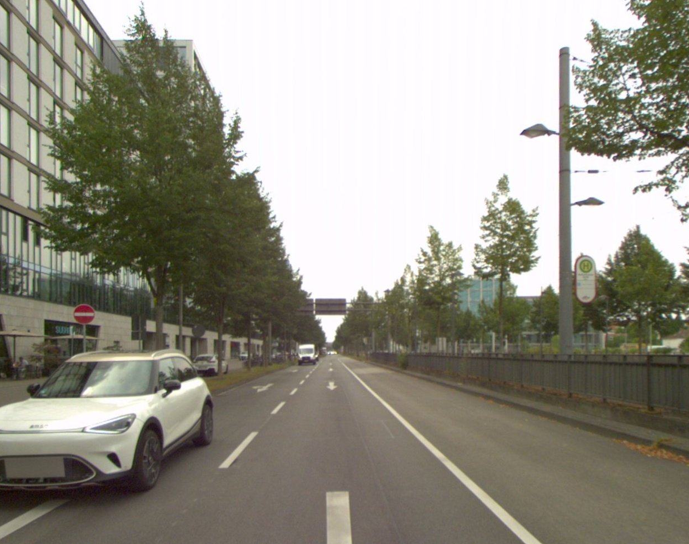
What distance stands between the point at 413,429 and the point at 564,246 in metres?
6.03

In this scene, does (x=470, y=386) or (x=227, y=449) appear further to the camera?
(x=470, y=386)

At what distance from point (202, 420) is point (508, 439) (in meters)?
5.46

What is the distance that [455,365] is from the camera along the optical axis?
70.2 ft

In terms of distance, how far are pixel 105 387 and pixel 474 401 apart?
11371mm

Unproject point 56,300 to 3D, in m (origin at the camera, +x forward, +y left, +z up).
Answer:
(34.99, 20.20, -2.08)

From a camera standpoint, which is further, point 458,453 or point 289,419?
point 289,419

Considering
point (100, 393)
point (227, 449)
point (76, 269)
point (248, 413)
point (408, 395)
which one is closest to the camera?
point (100, 393)

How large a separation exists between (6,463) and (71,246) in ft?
49.9

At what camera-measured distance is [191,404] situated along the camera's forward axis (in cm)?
728

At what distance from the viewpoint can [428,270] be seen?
27.0 m

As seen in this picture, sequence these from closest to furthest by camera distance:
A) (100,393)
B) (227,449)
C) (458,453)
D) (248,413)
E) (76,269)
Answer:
1. (100,393)
2. (458,453)
3. (227,449)
4. (248,413)
5. (76,269)

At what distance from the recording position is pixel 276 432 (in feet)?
33.0

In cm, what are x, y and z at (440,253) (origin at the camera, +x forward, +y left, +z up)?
(2718, -499, 81)

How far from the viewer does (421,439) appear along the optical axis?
9.13m

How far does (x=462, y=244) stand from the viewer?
27.9 metres

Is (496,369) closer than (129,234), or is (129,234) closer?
(129,234)

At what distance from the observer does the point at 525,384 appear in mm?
13597

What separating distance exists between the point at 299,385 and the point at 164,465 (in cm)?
1809

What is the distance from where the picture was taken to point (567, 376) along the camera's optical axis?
11240 millimetres

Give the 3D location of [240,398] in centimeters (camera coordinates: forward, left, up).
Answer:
(1793, 384, -465)

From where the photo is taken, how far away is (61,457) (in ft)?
15.3

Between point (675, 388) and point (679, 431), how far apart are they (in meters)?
0.71
